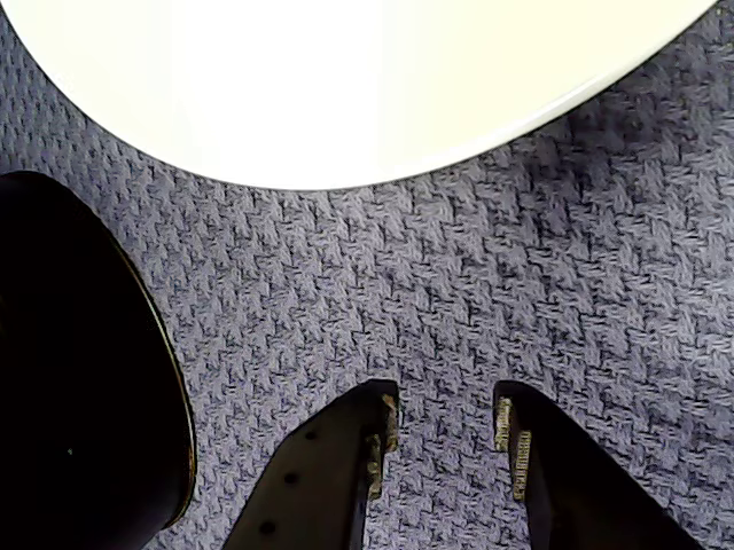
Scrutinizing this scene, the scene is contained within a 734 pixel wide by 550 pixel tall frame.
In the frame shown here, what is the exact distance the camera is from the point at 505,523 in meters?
0.151

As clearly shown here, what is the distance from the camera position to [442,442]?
15.4 centimetres

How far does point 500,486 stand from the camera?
0.487 feet

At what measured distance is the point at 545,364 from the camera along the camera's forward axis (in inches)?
5.18

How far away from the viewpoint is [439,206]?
5.27 inches

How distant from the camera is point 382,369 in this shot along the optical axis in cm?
15.7

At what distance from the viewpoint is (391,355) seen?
0.154m

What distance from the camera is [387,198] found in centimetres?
14.0

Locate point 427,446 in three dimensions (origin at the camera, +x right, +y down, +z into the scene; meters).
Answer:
(0.004, 0.045, 0.158)

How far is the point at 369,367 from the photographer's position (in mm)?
159
